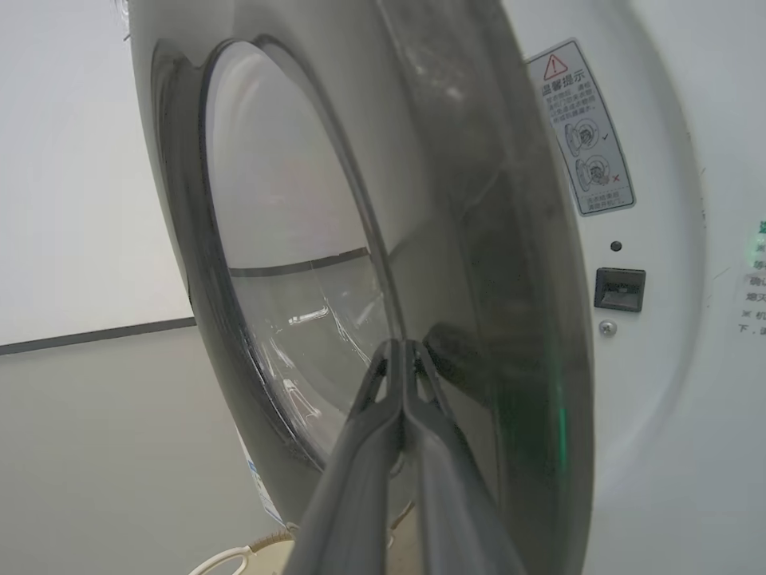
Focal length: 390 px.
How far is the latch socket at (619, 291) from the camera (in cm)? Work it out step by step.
True span ≈ 1.7 cm
Edge pixels: (618, 310), (621, 268)
Span in the image = sqrt((621 - 618)^2 + (310 - 268)^2) = 42 px
Distance = focal length * true span / span in the image = 390 * 1.7 / 42 = 15.8 cm
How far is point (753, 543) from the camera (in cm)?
13.5
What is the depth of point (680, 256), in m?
0.13
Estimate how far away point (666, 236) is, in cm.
12.9
